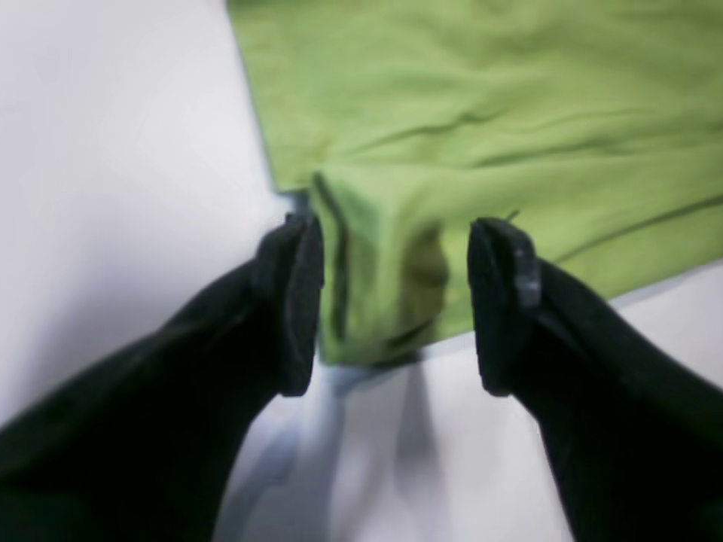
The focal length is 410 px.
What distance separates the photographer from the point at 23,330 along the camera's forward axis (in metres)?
0.138

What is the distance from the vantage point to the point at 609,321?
0.214ft

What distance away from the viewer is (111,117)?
0.156m

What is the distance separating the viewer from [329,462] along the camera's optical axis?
14.9 centimetres

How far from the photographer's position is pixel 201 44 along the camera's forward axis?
0.168 m

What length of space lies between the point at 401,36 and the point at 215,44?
7.5 centimetres

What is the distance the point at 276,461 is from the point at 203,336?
3.65 inches

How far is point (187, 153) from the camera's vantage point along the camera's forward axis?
15.9 cm

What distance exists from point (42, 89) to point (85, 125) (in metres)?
0.018

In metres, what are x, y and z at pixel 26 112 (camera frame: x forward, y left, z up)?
(0.150, 0.114, 0.054)

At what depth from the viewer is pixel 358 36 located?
16.8 centimetres

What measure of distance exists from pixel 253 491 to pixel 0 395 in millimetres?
82

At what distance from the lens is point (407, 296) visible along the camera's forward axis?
0.486 feet

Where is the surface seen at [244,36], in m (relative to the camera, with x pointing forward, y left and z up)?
(0.171, 0.046, 0.095)

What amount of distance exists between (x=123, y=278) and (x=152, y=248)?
14mm

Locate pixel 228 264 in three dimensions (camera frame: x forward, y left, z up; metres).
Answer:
(0.155, 0.048, 0.002)

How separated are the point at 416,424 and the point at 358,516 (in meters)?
0.038

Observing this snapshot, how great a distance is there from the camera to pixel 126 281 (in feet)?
0.484
